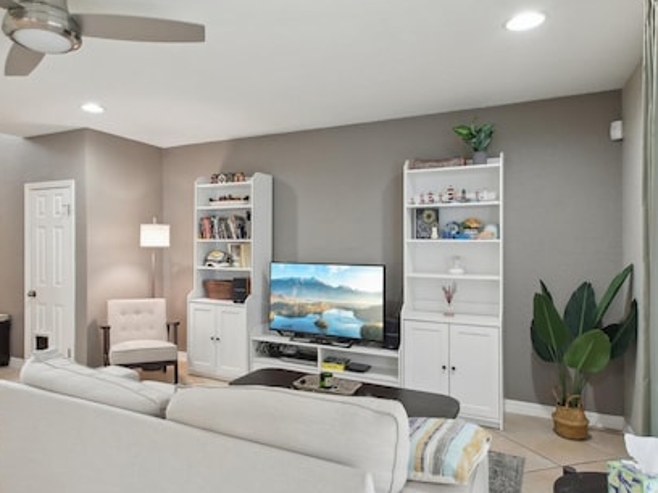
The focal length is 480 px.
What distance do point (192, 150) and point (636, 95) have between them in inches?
164

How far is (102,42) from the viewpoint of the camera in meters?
2.72

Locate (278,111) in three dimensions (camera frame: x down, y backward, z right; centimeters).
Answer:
(-119, -430, -47)

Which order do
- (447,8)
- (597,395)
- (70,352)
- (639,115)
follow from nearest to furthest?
(447,8), (639,115), (597,395), (70,352)

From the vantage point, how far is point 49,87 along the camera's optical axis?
3442 millimetres

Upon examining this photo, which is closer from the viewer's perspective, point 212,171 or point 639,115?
point 639,115

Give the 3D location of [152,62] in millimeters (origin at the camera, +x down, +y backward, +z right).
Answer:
(-1184, -3032, -1143)

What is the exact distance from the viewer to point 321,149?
494 cm

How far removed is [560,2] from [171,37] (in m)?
1.89

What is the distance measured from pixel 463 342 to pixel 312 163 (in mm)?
2295

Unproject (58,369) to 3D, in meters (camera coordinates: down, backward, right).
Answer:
(0.56, -2.03, -1.23)

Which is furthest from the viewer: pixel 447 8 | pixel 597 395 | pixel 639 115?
pixel 597 395

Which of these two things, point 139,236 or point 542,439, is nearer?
point 542,439

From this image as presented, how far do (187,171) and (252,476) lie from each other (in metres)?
4.62

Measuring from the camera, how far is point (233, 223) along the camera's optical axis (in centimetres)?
503

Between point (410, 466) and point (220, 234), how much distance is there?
390 cm

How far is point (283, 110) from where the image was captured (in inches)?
167

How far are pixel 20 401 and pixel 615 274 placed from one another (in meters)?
4.07

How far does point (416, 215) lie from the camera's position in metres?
4.38

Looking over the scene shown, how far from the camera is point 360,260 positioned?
4733mm

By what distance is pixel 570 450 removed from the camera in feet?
11.2

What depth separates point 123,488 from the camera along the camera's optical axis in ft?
5.53

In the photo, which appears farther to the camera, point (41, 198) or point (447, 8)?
point (41, 198)
